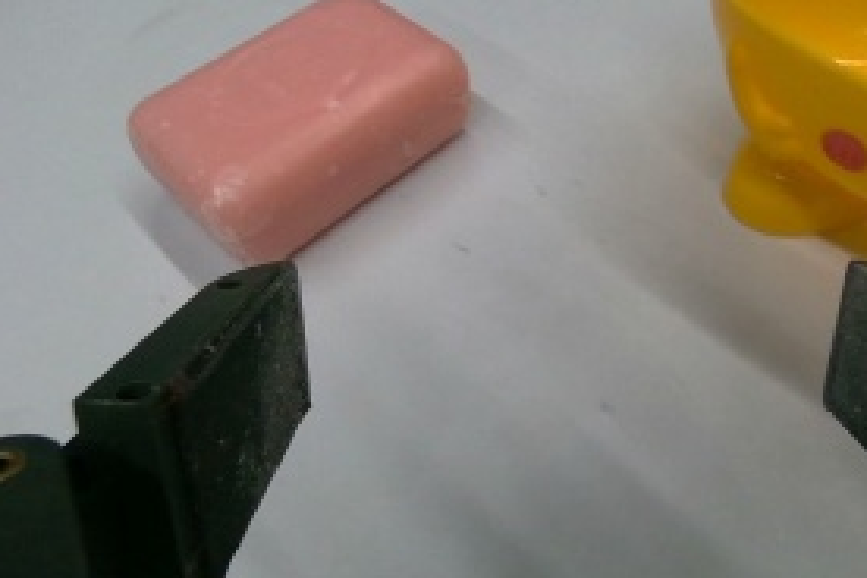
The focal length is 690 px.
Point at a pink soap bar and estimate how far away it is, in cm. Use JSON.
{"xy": [303, 120], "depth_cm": 16.4}
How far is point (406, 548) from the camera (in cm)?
13.1
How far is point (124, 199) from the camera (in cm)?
19.2
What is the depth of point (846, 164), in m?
0.125
